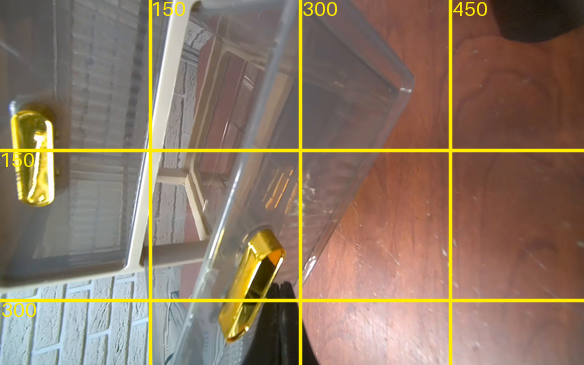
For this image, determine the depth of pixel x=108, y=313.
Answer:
Close to 53.8 cm.
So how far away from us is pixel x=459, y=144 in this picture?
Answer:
13.7 cm from the camera.
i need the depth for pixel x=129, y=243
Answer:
Looks like 16.2 cm.
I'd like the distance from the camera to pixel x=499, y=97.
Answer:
I'd say 12.4 cm.
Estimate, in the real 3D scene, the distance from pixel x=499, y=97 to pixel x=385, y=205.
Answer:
Around 9.4 cm.
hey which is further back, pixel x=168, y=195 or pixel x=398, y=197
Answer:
I'd go with pixel x=168, y=195.
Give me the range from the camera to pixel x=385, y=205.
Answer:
That's 17.0 cm.
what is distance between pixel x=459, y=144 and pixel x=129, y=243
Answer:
About 25.0 cm apart.
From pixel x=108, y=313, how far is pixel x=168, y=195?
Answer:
My estimate is 31.5 cm.
